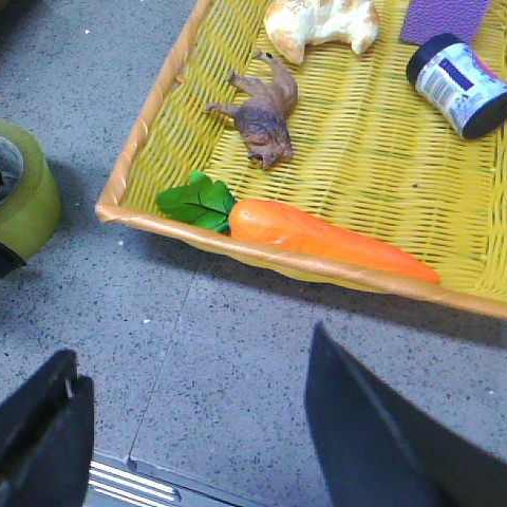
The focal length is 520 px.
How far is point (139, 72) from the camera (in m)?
0.49
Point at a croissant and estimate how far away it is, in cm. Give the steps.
Position in the image: (296, 23)
Edge pixels: (266, 32), (377, 32)
Size in the image = 377 - 266 = 111 px
Actual size: about 9.5 cm
Distance = focal length * actual size / size in the image = 520 * 9.5 / 111 = 44.5 cm
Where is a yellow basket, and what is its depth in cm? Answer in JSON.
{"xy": [382, 168], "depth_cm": 40.5}
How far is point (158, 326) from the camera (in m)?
0.35
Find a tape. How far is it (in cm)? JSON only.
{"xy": [21, 216], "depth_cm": 35.6}
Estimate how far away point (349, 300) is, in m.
0.36
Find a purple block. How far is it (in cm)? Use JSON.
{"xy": [429, 18], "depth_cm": 44.9}
